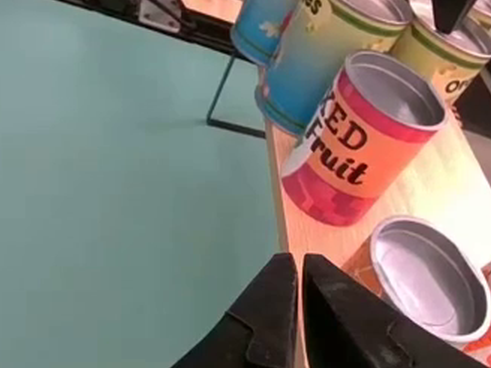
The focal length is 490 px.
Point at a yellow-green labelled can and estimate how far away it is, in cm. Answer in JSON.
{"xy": [446, 57], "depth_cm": 30.5}
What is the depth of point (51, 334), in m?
0.33
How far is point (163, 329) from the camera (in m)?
0.37
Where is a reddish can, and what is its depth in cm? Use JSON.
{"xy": [382, 111], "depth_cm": 24.0}
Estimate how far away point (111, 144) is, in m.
0.47
